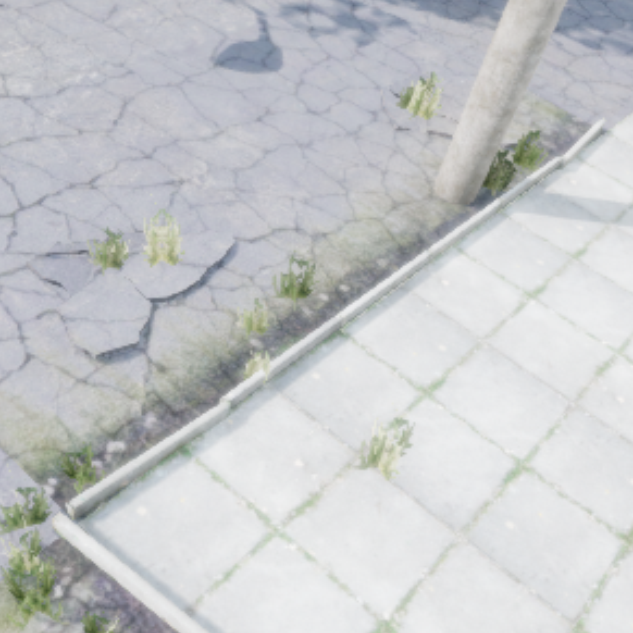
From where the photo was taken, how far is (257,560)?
15.2 feet

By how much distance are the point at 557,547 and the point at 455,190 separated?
14.4ft

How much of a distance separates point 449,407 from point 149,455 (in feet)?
8.75

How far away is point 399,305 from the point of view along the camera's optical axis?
697 centimetres

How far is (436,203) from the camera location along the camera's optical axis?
8.40 meters

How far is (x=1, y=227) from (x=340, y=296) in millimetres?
3236

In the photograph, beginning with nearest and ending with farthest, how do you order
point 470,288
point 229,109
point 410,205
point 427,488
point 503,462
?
point 427,488
point 503,462
point 470,288
point 410,205
point 229,109

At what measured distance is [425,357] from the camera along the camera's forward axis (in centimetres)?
652

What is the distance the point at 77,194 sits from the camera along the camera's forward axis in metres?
7.14

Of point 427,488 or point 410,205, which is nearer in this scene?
point 427,488

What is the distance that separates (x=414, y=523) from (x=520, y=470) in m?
1.16

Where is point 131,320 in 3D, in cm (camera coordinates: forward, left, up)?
(597, 159, -7)

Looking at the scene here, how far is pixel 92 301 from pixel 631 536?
4.88 metres

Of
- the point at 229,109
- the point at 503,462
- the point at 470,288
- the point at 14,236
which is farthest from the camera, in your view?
the point at 229,109

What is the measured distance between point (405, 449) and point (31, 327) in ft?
10.7

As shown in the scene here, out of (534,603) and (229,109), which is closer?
(534,603)

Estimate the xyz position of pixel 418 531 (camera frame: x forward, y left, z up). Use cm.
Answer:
(510, -77, -164)

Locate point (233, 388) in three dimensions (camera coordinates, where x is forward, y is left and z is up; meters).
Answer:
(5.74, 0.70, -0.62)

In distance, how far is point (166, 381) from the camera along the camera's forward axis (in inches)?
222

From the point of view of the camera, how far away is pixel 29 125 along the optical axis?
782 cm

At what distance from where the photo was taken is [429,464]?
5.61m

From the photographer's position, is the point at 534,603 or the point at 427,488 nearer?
the point at 534,603

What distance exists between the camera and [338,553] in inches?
189
